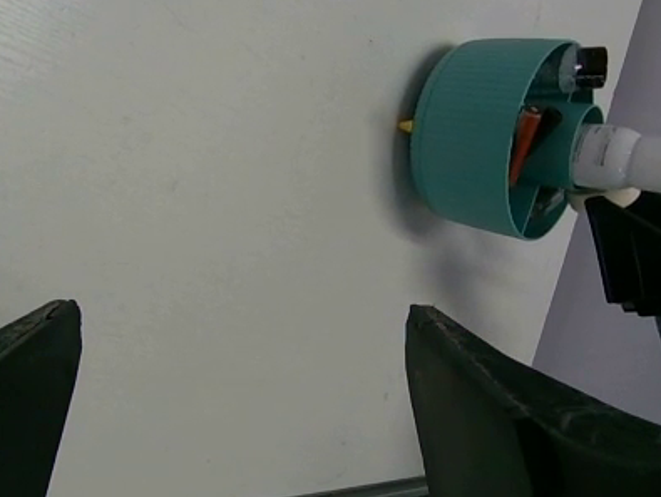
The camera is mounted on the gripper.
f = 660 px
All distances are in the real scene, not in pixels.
point (332, 238) to point (415, 471) straight line: 0.320 metres
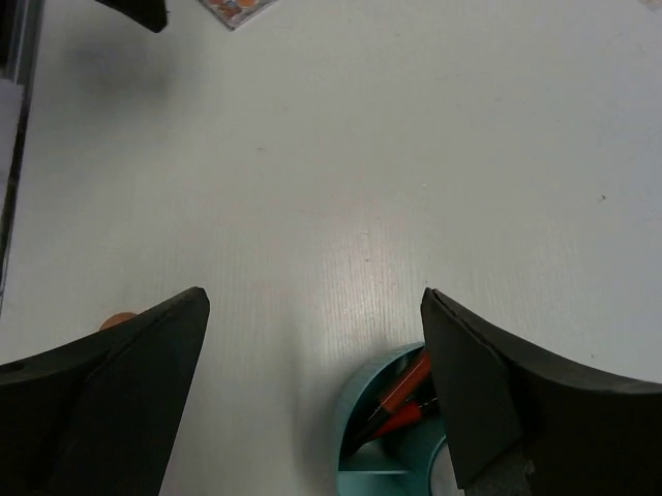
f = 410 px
point (126, 29) to point (61, 433) straight line: 0.429 metres
